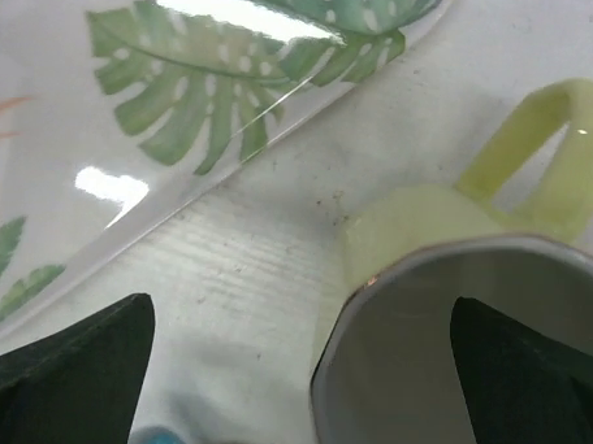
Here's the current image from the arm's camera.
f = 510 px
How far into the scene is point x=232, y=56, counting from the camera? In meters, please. 0.204m
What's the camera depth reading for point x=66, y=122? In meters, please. 0.213m
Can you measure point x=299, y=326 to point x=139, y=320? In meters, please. 0.111m
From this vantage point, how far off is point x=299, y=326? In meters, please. 0.236m
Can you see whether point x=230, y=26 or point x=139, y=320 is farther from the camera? point x=230, y=26
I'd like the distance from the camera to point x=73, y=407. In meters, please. 0.098m
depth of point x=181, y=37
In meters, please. 0.202m
